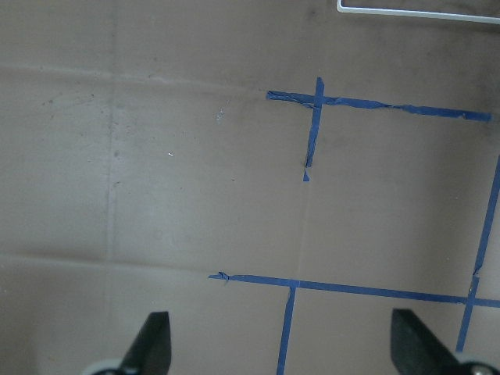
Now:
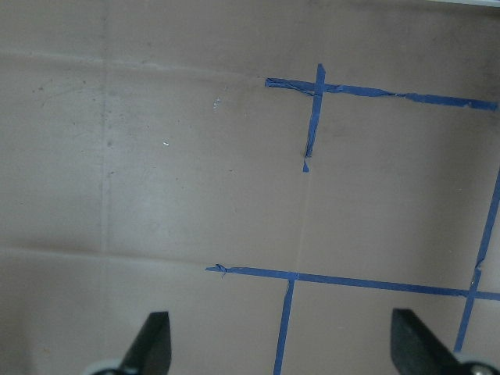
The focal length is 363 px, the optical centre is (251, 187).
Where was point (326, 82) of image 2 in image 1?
[325, 95]
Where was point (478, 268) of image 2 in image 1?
[476, 275]
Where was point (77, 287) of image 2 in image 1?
[83, 295]
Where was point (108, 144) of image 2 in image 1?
[115, 155]
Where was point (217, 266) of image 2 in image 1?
[220, 273]
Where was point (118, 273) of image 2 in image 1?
[123, 280]
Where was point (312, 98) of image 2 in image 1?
[311, 110]
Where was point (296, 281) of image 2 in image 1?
[297, 288]
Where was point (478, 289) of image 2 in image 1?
[477, 296]
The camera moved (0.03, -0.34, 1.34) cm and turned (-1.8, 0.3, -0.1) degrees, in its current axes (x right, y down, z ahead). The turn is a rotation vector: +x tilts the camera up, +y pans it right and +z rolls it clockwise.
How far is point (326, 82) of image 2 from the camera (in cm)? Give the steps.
Same point in image 1: (325, 95)
Lens distortion: small
Without the rotation = (325, 95) rotated by (1.8, -0.3, 0.1) degrees = (324, 83)
Shift in x = 324 - 326 = -2 px, too small to triangulate
Depth by eye ≈ 42.6 cm
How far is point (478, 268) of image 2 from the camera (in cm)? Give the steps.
Same point in image 1: (476, 275)
Lens distortion: small
Without the rotation = (476, 275) rotated by (1.8, -0.3, 0.1) degrees = (472, 263)
Shift in x = 472 - 478 = -6 px, too small to triangulate
Depth by eye ≈ 47.1 cm
